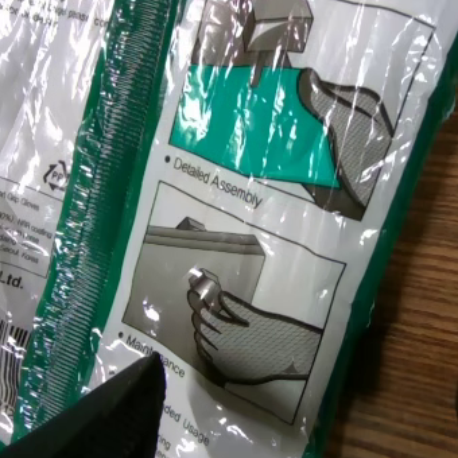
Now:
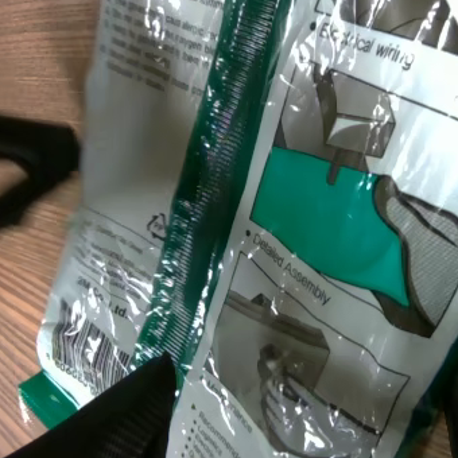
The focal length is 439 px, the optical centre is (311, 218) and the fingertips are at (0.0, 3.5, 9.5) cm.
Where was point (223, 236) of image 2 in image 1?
[138, 169]
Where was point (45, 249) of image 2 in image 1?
out of view
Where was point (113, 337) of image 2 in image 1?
[6, 314]
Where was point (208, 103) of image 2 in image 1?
[115, 29]
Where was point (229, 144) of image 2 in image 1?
[141, 71]
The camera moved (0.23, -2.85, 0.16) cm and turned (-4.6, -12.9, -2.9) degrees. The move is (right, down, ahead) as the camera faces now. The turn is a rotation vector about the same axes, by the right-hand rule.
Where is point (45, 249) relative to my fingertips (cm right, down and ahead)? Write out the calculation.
Same point in image 1: out of view, so can't triangulate
Depth by eye ≈ 18.4 cm
Right of the camera ≈ -11.3 cm
Down from the camera ≈ 1.3 cm
From the fingertips = (right, down, depth) − fingertips = (-11.3, 1.3, 18.4) − (0.0, 3.5, 9.5) = (-11.3, -2.2, 8.9) cm
Would the fingertips close on that exact spot? no
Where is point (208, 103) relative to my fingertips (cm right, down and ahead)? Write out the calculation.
Same point in image 1: (115, 29)
Lens distortion: small
Corrected for the turn = (115, 29) rotated by (4.6, 12.9, 2.9) degrees = (229, -7)
Parallax in y = -7 − 103 = -110 px
Pixels from centre = -7 − 218 = -225 px
Depth = (focal length × move down − pixels from centre × move ahead) ÷ parallax = (439 × (-2.85) − (-225) × 0.16) ÷ (-110) = (-1251.15 − (-36)) ÷ (-110) = -1215.15 ÷ (-110) = 11.0 cm
Right of the camera = (x − centre x) × depth ÷ focal length = (208 − 311) × 11.0 ÷ 439 = -2.6 cm
Down from the camera = (y − centre y) × depth ÷ focal length = (103 − 218) × 11.0 ÷ 439 = -2.9 cm
From the fingertips = (right, down, depth) − fingertips = (-2.6, -2.9, 11.0) − (0.0, 3.5, 9.5) = (-2.6, -6.4, 1.5) cm
Would the fingertips close on that exact spot? no
